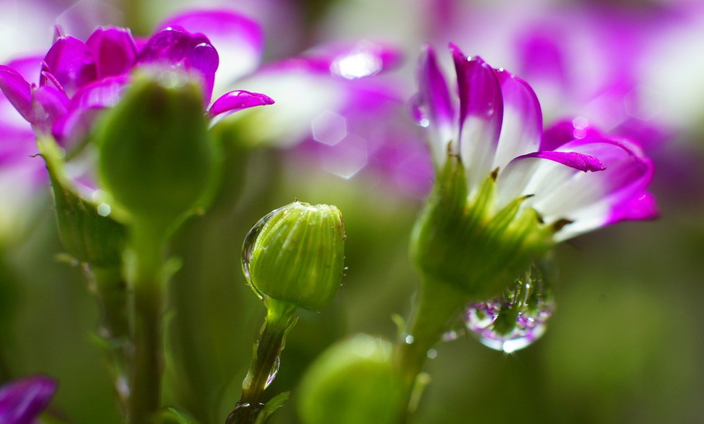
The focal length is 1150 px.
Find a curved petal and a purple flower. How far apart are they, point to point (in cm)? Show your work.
Curved petal: pixel (591, 188), depth ≈ 5.5 cm
Purple flower: pixel (528, 152), depth ≈ 5.4 cm
Offset across the image ≈ 0.4 cm
Depth offset = 5.5 - 5.4 = 0.1 cm
Distance = sqrt(offset across the image^2 + depth offset^2) = sqrt(0.4^2 + 0.1^2) = 0.4 cm
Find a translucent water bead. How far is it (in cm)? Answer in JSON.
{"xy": [513, 314], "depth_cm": 5.5}
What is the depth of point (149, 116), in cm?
4.7
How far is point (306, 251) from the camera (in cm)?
5.0
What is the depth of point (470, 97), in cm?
5.3
